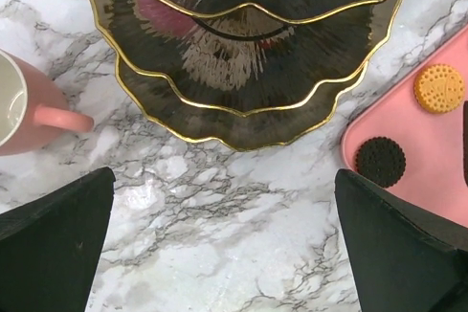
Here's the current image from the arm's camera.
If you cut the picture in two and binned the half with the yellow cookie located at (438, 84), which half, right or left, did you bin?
Right

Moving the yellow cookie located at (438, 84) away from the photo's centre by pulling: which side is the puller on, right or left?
Right

